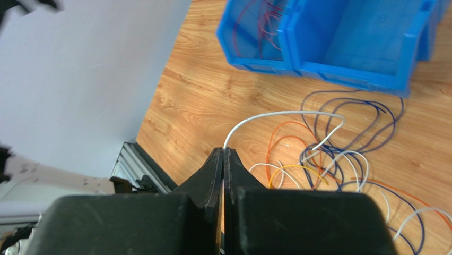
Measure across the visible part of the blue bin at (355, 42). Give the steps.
True size: about 31.0 cm
Edges: (223, 48), (432, 48)
Size in the image = 432 - 223 = 209 px
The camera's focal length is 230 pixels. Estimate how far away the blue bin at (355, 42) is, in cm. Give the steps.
Depth = focal length * true size / size in the image = 230 * 31.0 / 209 = 34.1 cm
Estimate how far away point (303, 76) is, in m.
0.41
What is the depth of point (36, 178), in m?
0.38
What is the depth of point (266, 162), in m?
0.42
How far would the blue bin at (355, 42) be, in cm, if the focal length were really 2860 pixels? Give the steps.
Depth = focal length * true size / size in the image = 2860 * 31.0 / 209 = 424.2 cm
